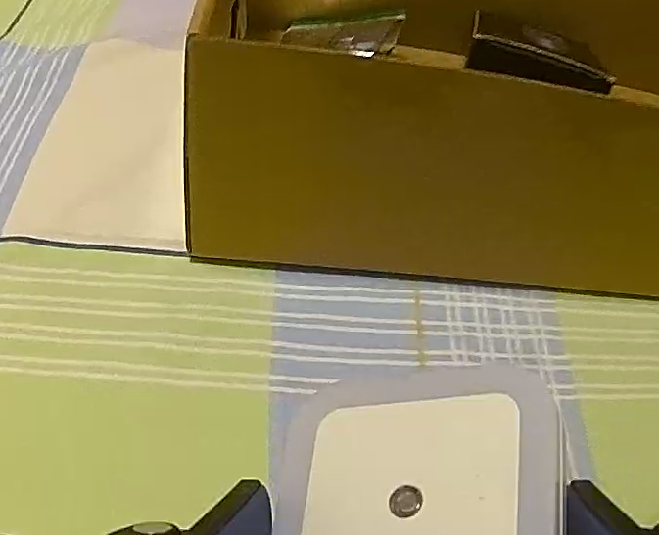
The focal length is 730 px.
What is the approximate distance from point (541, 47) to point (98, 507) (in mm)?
316

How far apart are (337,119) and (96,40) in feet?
0.838

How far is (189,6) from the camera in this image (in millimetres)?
500

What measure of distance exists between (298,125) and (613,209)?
0.494ft

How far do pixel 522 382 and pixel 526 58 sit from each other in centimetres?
26.0

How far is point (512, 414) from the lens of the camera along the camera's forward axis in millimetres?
144

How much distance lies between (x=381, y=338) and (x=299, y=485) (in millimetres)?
190

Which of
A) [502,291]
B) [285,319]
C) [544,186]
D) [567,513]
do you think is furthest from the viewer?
[502,291]

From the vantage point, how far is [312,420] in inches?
6.43

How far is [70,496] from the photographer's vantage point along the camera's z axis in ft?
0.882

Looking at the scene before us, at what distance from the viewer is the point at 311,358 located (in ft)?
1.075

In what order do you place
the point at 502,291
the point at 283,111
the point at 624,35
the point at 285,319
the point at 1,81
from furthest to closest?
the point at 624,35 → the point at 1,81 → the point at 502,291 → the point at 285,319 → the point at 283,111

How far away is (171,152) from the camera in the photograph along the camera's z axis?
0.401m

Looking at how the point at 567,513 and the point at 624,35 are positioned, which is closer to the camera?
the point at 567,513

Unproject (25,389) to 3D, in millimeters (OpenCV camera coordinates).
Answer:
(-133, 51, 297)

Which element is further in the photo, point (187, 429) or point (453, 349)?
point (453, 349)

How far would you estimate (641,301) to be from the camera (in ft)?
1.241

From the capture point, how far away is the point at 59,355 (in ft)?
1.017

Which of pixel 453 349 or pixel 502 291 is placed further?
pixel 502 291

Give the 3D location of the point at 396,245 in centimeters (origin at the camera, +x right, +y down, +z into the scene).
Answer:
(3.1, -1.0, 34.5)

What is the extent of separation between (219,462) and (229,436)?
0.041ft

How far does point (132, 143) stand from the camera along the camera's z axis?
40.2 cm

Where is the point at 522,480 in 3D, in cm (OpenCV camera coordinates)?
(3.7, 4.1, 13.4)
